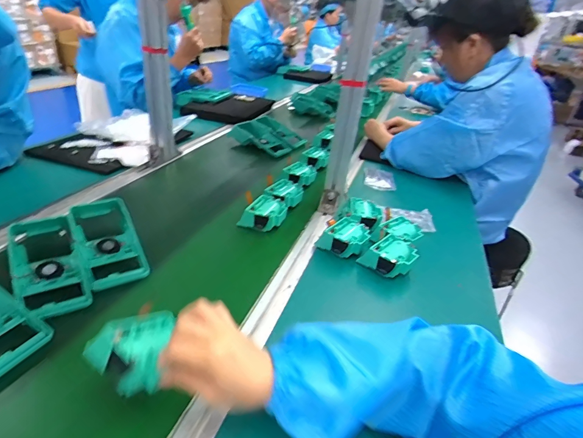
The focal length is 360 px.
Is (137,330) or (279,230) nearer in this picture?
(137,330)

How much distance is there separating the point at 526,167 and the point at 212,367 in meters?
0.90

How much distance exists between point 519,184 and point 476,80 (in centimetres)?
30.7

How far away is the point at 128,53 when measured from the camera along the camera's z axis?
3.927 ft

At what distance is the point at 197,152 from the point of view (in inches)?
38.26

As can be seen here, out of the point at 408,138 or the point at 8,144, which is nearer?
the point at 8,144

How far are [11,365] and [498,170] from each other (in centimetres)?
101.1

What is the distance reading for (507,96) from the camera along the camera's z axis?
818 mm

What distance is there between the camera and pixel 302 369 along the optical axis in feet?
1.08

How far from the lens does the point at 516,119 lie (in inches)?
32.93

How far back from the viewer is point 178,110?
4.185ft

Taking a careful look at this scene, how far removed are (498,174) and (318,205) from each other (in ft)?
1.64

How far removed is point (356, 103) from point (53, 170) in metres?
0.67

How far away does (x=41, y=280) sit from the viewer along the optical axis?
475 millimetres

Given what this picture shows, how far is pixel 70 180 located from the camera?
0.77 meters

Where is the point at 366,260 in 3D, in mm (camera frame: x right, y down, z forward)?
(124, 68, 589)

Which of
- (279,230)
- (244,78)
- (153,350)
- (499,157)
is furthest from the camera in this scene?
(244,78)

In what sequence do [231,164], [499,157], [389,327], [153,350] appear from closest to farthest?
[153,350], [389,327], [499,157], [231,164]

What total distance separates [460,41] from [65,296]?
3.425 feet

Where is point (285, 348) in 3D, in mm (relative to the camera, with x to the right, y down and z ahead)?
(-6, 128, 354)

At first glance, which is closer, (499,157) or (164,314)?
(164,314)

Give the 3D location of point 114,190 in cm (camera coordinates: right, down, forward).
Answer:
(-37.7, -6.0, 75.8)

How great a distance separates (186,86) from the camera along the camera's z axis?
1.45m
